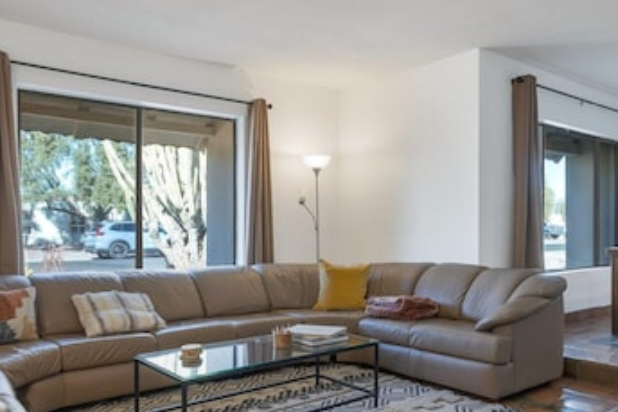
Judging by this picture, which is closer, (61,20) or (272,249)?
(61,20)

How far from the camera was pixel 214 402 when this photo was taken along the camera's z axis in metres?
3.45

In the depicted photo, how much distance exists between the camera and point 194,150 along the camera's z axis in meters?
5.38

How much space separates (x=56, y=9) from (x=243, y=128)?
1.86 m

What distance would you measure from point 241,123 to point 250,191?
715mm

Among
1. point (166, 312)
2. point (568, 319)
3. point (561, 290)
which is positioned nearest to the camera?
point (561, 290)

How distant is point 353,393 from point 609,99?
465cm

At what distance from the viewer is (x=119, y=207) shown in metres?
4.93

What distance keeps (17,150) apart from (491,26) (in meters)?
3.56

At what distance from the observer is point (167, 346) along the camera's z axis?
3755 millimetres

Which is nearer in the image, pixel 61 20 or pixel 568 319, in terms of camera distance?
pixel 61 20

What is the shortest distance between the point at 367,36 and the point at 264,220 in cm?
192

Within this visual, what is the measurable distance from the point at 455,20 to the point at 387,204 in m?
2.01

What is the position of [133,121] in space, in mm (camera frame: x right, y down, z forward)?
(-1468, -713, 5066)

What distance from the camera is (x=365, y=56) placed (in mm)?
4902

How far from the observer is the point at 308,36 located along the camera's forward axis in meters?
4.45

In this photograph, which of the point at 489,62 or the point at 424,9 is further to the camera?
the point at 489,62

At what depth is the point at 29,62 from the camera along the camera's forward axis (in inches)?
174

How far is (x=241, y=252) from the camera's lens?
210 inches

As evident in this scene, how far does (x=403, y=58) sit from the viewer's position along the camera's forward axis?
494 centimetres

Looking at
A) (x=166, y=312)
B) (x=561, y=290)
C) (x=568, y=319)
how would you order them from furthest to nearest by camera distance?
(x=568, y=319)
(x=166, y=312)
(x=561, y=290)

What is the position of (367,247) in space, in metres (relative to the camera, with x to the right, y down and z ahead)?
(0.63, 0.43, 5.71)

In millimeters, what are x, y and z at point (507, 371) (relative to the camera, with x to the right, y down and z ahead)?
(1258, 1044, 3304)
